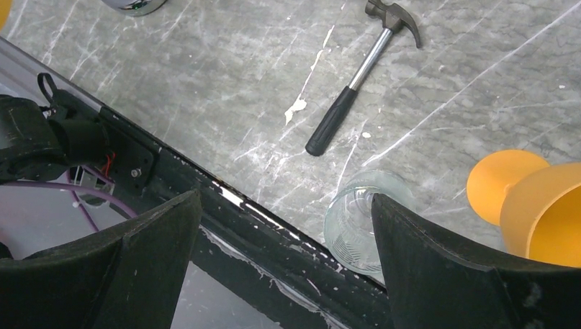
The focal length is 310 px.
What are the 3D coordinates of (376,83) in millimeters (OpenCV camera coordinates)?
(87, -82, 315)

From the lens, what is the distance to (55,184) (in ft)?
1.202

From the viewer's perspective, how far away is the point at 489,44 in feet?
0.907

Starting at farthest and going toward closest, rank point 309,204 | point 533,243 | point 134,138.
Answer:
point 134,138 → point 309,204 → point 533,243

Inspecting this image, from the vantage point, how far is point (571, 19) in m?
0.254

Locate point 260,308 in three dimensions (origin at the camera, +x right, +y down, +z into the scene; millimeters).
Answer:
(-38, 181, 396)

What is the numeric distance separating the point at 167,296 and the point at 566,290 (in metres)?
0.114

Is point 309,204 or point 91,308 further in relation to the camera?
point 309,204

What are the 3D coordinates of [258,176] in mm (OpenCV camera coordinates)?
(-39, 15, 376)

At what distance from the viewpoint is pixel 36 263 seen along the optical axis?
62 mm

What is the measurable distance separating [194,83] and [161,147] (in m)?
0.097

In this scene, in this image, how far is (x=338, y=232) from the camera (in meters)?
0.229

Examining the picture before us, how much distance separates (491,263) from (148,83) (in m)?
0.433

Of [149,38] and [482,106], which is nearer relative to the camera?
[482,106]

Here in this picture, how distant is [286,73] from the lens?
1.134 ft

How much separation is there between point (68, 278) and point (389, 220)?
3.97 inches

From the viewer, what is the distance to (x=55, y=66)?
18.27 inches

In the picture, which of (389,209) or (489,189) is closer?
(389,209)

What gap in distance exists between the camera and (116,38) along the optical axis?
1.372 feet

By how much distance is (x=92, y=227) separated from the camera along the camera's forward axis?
473mm

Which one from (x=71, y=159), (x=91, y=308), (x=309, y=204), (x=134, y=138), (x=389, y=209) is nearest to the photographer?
(x=91, y=308)

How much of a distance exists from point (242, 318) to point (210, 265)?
0.263 ft

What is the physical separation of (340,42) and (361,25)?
2.6cm
